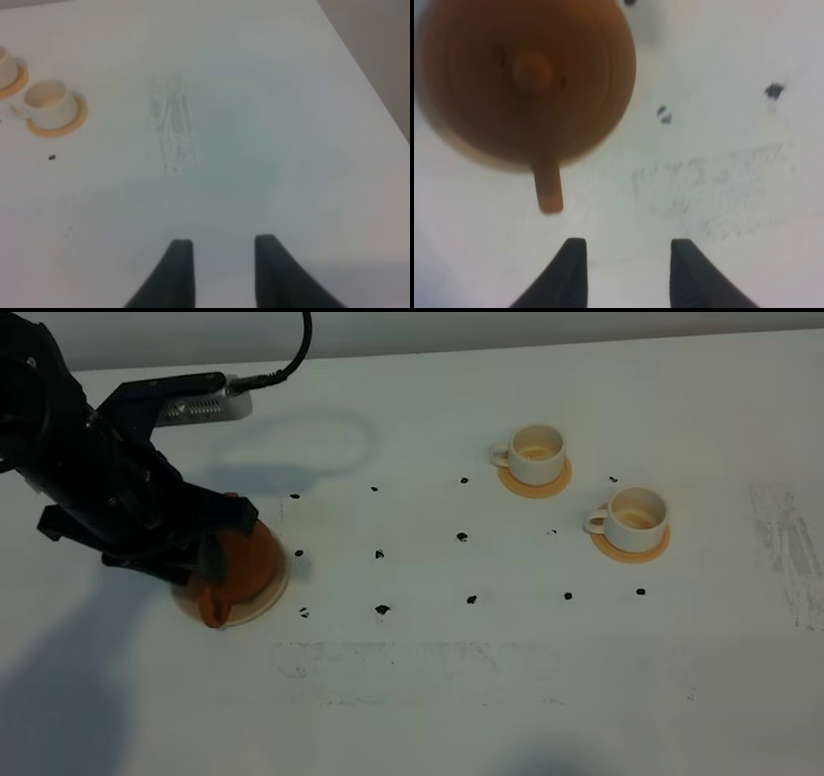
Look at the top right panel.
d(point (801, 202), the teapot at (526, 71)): 21 cm
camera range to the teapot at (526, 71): 14 cm
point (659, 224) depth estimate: 24 cm
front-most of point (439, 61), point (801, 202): Point (439, 61)
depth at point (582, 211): 23 cm
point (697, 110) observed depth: 23 cm
